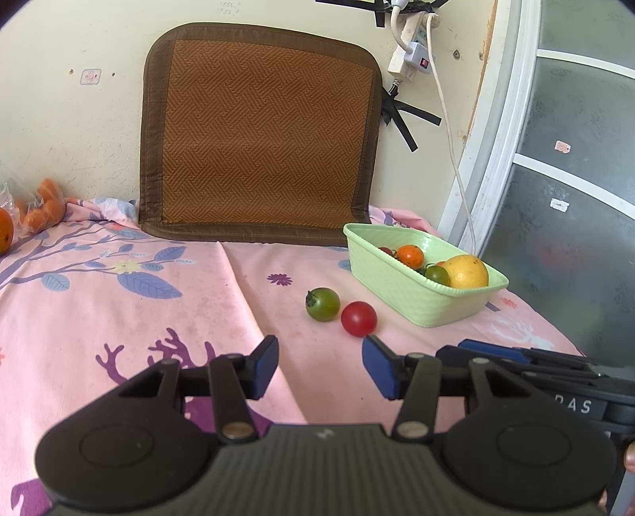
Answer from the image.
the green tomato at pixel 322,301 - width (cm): 2.9
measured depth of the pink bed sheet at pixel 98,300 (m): 0.189
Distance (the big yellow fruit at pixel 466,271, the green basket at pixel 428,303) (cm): 7.5
